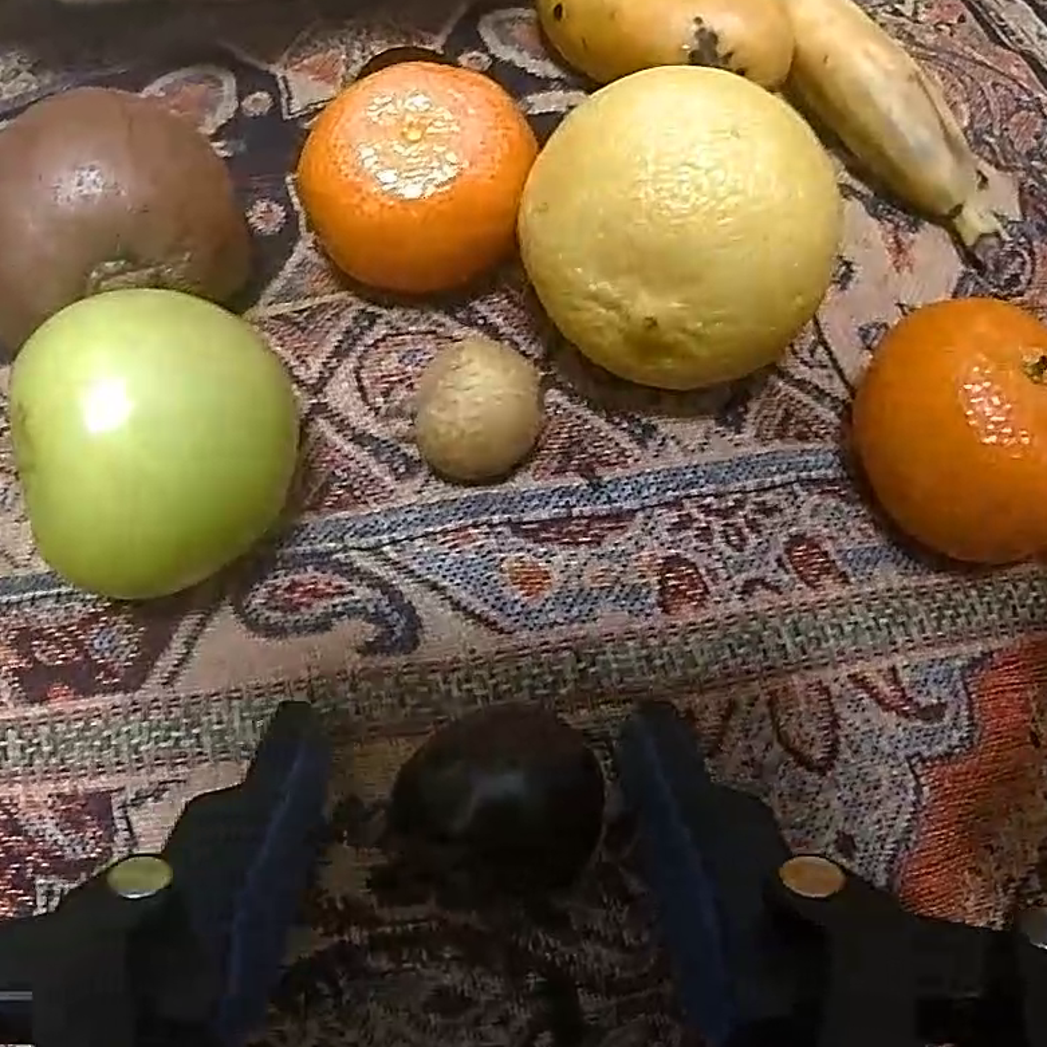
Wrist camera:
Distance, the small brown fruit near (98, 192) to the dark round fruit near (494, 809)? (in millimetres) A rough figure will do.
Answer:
115 mm
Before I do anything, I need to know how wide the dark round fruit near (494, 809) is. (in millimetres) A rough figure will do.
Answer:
29 mm
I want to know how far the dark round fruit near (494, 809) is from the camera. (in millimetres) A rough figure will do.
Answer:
104 mm
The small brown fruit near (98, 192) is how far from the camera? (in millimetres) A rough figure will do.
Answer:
121 mm
